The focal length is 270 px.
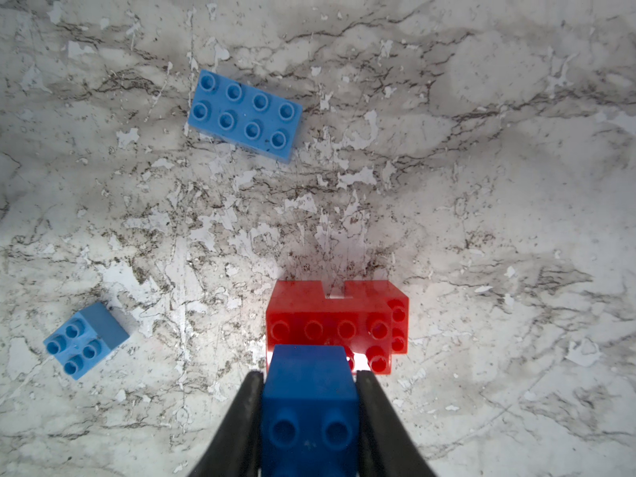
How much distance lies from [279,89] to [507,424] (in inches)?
11.00

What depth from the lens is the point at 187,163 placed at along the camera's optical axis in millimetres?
176

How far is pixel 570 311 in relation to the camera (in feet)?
0.67

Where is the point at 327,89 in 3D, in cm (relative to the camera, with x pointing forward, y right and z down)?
(17.8, 0.6, -9.3)

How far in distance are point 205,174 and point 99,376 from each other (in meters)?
0.16

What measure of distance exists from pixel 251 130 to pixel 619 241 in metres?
0.26

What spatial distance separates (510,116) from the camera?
0.617 ft

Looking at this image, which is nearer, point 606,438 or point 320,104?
point 320,104

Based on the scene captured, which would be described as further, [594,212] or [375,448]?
[594,212]

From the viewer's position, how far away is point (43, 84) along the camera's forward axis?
165 mm

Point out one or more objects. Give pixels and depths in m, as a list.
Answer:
- dark blue brick (309, 396): 0.077 m
- small light blue square brick (86, 340): 0.164 m
- light blue oblong brick (244, 116): 0.158 m

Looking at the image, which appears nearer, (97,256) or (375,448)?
(375,448)

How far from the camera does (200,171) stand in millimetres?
177

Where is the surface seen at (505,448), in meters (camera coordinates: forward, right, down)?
(0.211, 0.141, 0.148)

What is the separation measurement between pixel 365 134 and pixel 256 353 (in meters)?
0.16

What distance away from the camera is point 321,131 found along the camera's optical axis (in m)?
0.18

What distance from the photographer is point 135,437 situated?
19.2cm

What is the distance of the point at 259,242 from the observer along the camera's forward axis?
18.4cm
